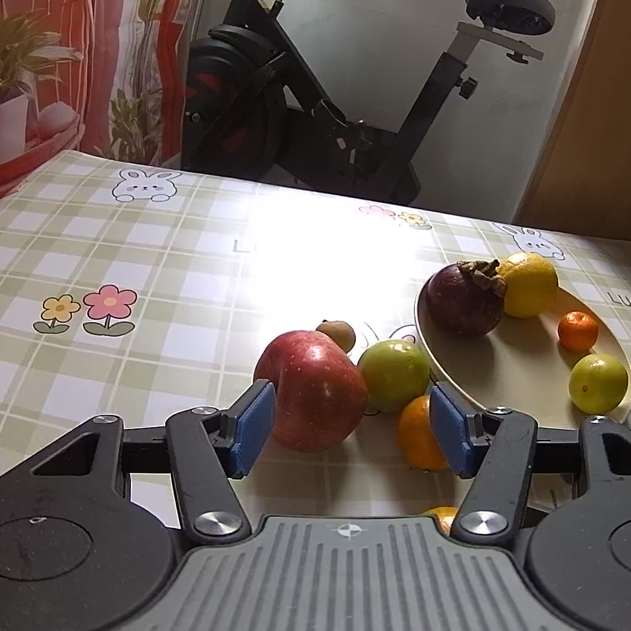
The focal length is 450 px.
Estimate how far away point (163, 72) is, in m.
0.953
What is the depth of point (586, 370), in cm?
29.4
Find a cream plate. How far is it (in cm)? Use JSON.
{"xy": [518, 367], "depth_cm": 33.2}
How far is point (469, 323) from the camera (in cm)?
32.3
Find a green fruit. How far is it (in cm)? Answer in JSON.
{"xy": [599, 378], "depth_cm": 28.6}
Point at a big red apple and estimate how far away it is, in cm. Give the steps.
Pixel: (321, 389)
Edges: (294, 331), (330, 447)
Size in the image = sqrt((330 - 294)**2 + (447 - 331)**2) = 121 px
Actual size ~ 6.4 cm
Depth = focal length * actual size / size in the image = 450 * 6.4 / 121 = 23.8 cm
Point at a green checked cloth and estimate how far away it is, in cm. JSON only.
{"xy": [136, 294], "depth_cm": 31.4}
